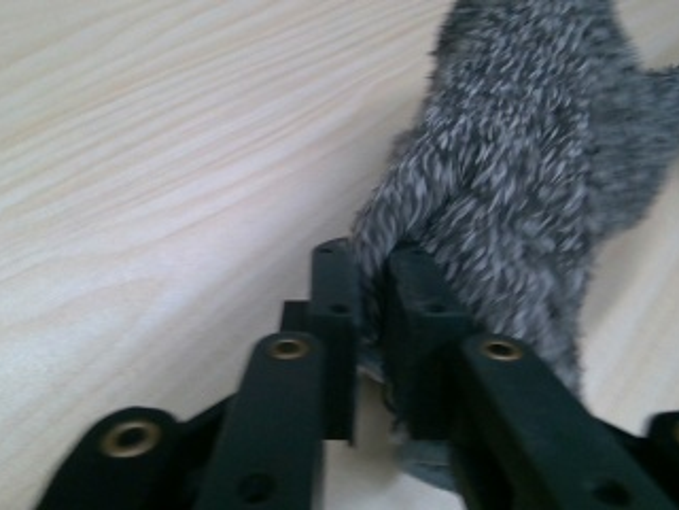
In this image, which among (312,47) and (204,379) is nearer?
(204,379)

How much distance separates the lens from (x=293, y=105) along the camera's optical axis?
21.5 cm

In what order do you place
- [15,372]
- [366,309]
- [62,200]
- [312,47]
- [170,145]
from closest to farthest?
[366,309], [15,372], [62,200], [170,145], [312,47]

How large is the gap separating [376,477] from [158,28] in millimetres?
219

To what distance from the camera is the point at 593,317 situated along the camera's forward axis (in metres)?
0.19

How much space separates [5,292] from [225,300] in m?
0.07

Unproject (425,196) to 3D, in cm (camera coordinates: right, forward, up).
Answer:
(2.2, 11.9, 1.5)

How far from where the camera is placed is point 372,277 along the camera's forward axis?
0.11 meters

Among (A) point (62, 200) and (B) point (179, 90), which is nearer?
(A) point (62, 200)

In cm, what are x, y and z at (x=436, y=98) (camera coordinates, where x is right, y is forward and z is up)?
(2.9, 13.8, 4.6)

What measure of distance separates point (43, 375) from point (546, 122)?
17.1 cm

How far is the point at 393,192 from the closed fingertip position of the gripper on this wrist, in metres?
0.02

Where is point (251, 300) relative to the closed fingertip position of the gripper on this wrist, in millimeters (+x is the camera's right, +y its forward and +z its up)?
(-37, 47, -8)

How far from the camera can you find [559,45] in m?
0.16

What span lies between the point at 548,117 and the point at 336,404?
11.6cm

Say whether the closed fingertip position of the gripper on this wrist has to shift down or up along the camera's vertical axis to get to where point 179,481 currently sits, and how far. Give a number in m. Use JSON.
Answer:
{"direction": "down", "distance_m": 0.022}

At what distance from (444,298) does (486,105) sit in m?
0.08

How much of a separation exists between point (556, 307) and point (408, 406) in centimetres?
6.8

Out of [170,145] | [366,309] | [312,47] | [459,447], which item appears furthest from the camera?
[312,47]

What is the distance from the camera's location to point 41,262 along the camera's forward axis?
0.490 ft

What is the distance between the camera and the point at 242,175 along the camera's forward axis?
0.615ft

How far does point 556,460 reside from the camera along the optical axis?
5.1 centimetres

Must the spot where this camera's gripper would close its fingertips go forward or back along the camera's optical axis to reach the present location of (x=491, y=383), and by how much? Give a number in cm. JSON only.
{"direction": "back", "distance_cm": 4.9}

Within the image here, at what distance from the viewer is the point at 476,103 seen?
134mm

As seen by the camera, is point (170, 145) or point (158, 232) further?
point (170, 145)

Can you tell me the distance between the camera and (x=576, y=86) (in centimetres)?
15.8

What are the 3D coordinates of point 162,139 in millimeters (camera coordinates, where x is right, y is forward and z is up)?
(-73, 187, 48)
